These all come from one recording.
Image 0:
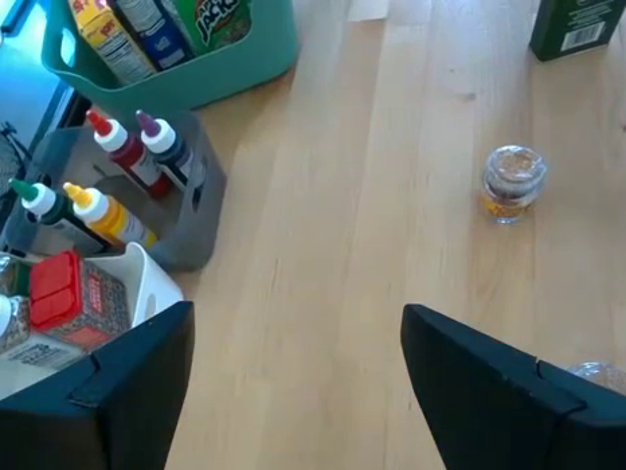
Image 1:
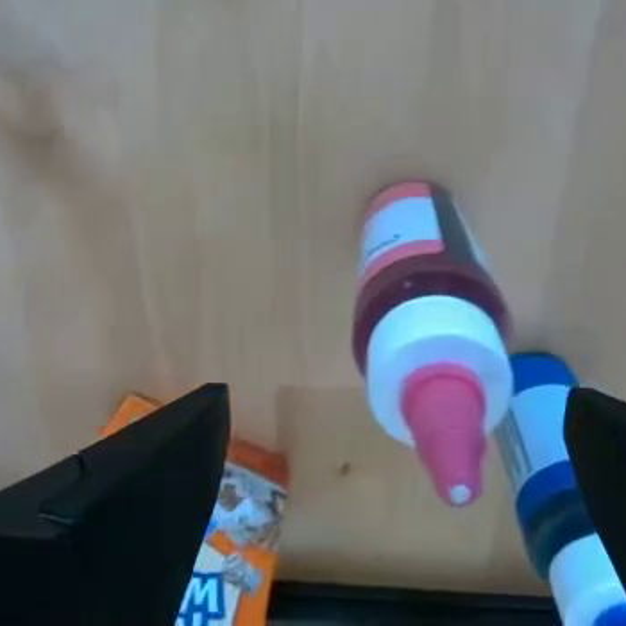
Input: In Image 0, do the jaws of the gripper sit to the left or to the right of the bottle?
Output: right
